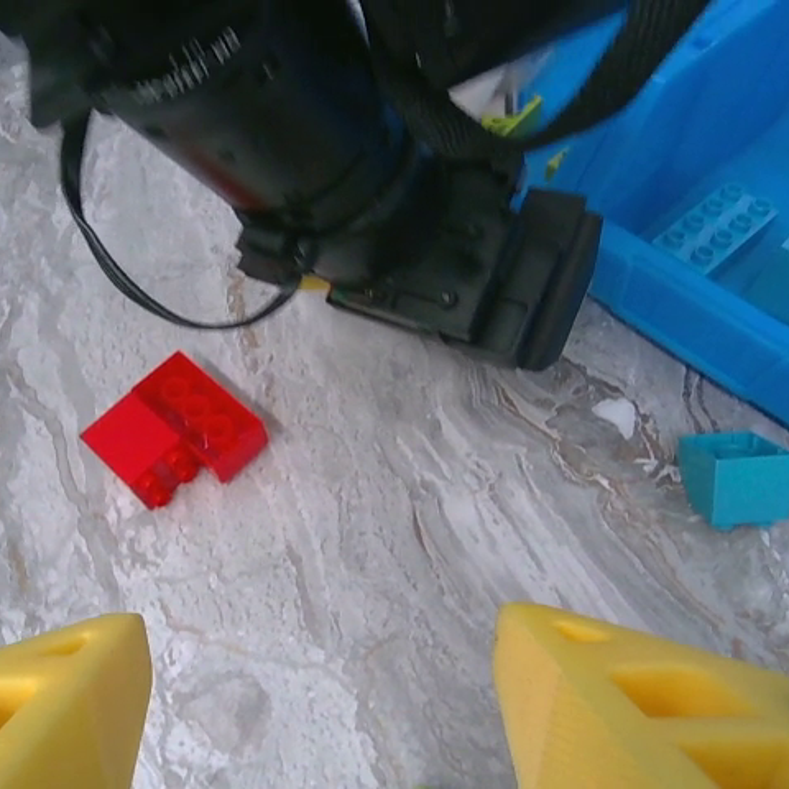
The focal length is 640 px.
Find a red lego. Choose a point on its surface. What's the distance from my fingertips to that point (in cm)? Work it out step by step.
Where the fingertips would meet: pixel (320, 638), depth ≈ 9.3 cm
Red lego: pixel (176, 423), depth ≈ 30.1 cm
Forward = object depth − fingertip depth = 30.1 − 9.3 = 20.8 cm
Right of the fingertips ≈ -6.5 cm
Down from the fingertips ≈ -2.2 cm
Straight-line distance = √(forward² + right² + down²) = √(20.8² + (-6.5)² + (-2.2)²) = 21.9 cm
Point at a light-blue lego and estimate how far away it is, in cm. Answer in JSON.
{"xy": [740, 477], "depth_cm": 25.6}
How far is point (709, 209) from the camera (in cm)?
33.3
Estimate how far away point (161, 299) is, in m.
0.373
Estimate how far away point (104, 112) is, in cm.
13.7
